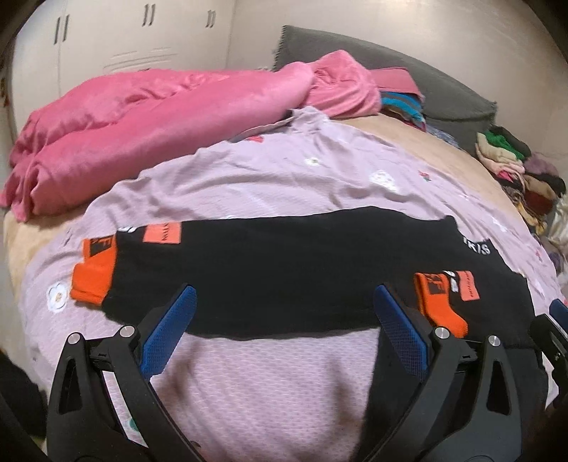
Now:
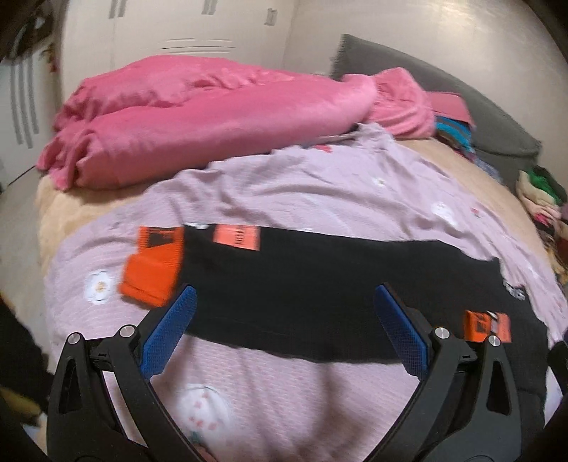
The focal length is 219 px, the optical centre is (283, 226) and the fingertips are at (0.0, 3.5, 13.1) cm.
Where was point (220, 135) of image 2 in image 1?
[148, 144]
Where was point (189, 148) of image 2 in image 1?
[121, 162]
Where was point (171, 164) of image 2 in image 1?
[108, 179]
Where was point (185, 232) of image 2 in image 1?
[117, 237]
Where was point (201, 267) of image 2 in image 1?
[133, 265]
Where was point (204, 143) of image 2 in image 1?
[133, 155]
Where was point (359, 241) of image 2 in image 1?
[281, 219]
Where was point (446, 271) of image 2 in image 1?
[384, 236]
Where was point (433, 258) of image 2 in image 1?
[368, 225]
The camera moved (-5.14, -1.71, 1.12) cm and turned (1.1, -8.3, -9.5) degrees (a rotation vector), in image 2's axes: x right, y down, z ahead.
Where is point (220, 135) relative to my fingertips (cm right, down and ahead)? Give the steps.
Match in image 1: (148, 144)
Lens distortion: too large to triangulate
Estimated depth ≈ 28.3 cm
Right of the camera ≈ -8.9 cm
Down from the camera ≈ -12.9 cm
Offset = (right, down, depth) − fingertips = (-8.9, -12.9, 28.3) − (0.0, 3.5, 13.1) = (-8.9, -16.4, 15.2) cm
Between the fingers? no
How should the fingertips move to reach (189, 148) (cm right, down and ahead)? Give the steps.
Match in image 1: (121, 162)
Lens distortion: too large to triangulate
Estimated depth ≈ 26.0 cm
Right of the camera ≈ -12.6 cm
Down from the camera ≈ -10.4 cm
Offset = (right, down, depth) − fingertips = (-12.6, -10.4, 26.0) − (0.0, 3.5, 13.1) = (-12.6, -13.9, 12.9) cm
Between the fingers? no
